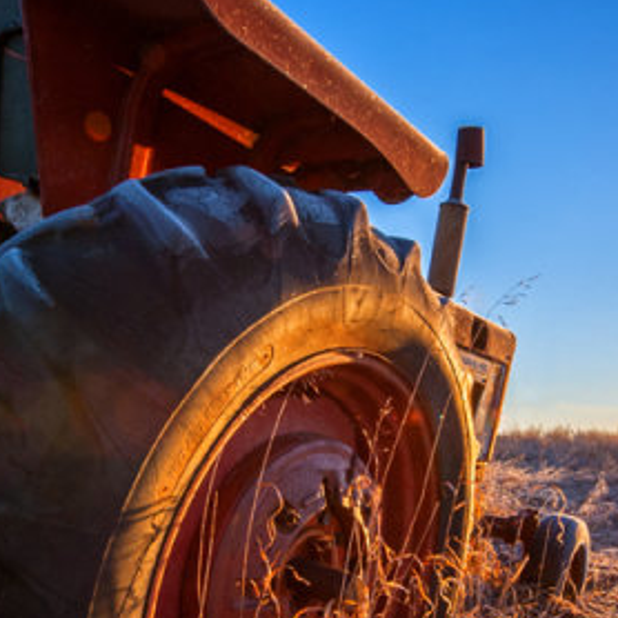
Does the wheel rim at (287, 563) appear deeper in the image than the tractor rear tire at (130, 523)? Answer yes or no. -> Yes
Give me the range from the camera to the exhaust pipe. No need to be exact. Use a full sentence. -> From the lens, the exhaust pipe is about 3.3 m away.
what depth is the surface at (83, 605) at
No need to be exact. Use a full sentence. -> As far as I can tell, the surface at (83, 605) is 1.2 m from the camera.
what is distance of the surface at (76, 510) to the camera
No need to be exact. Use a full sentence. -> The surface at (76, 510) sits 1.2 m from the camera.
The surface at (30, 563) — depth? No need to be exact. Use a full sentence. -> From the lens, the surface at (30, 563) is about 1.2 m away.
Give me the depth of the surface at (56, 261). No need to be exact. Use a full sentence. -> The surface at (56, 261) appears at a camera distance of 1.3 m.
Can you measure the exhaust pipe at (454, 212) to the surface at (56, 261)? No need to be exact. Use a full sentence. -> In the real scene, the exhaust pipe at (454, 212) and the surface at (56, 261) are separated by 2.3 m, point to point.
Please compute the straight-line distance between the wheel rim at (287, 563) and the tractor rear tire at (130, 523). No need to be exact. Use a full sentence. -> The tractor rear tire at (130, 523) lies at a distance from the wheel rim at (287, 563) of about 0.5 m.
